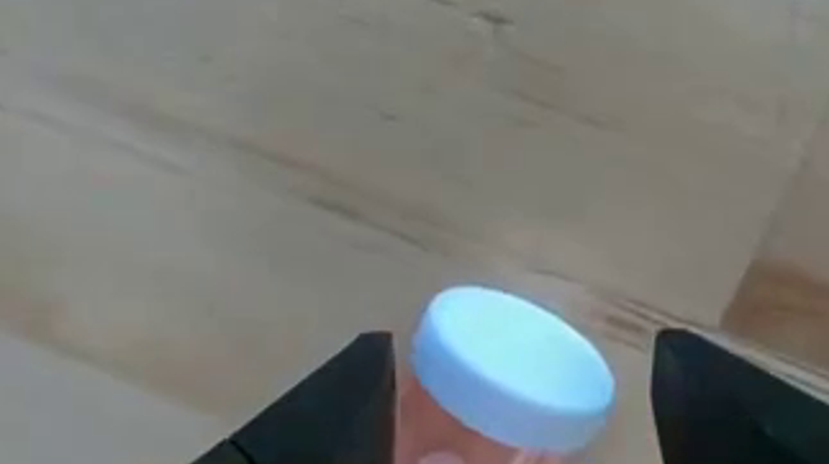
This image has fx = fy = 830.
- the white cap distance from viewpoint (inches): 4.3
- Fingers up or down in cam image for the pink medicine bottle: down
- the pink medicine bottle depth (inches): 4.7
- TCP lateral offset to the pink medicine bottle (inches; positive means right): -0.3
